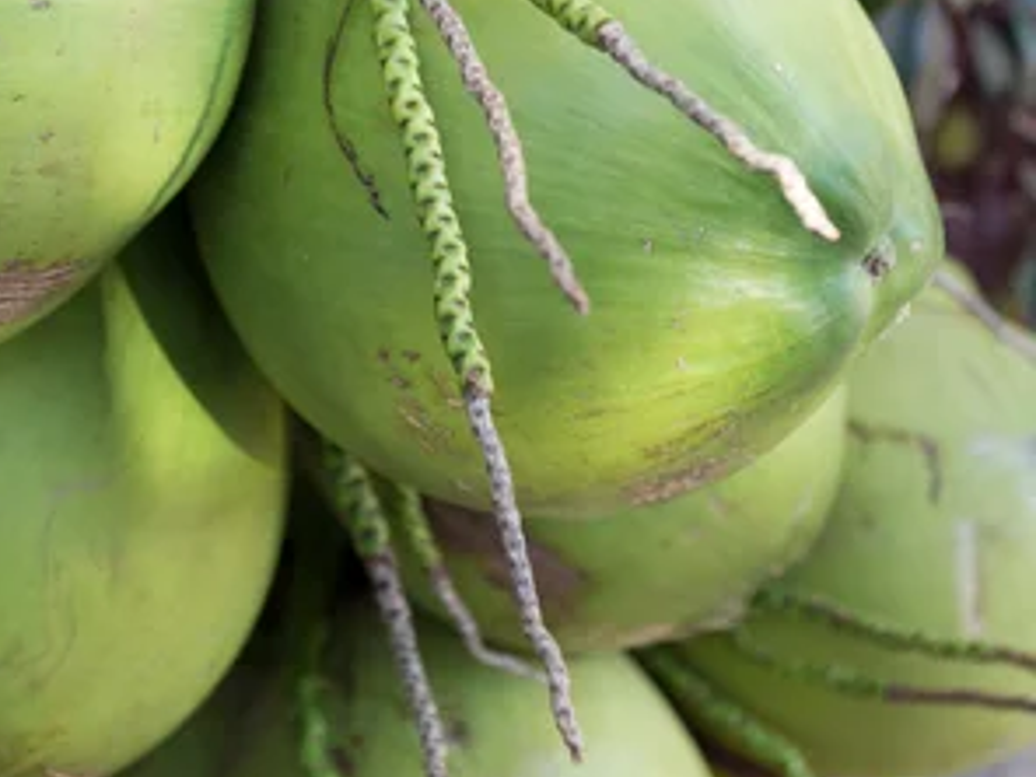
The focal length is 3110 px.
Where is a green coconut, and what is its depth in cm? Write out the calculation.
Pixel: (593, 176)
Endpoints: (208, 253), (908, 120)
Size in the image = sqrt((908 - 208)**2 + (253 - 120)**2) = 713 px
Actual size ~ 17.5 cm
Depth = focal length * actual size / size in the image = 3110 * 17.5 / 713 = 76.3 cm
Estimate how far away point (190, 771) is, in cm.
103.8
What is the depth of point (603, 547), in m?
0.91
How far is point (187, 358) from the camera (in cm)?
85.6
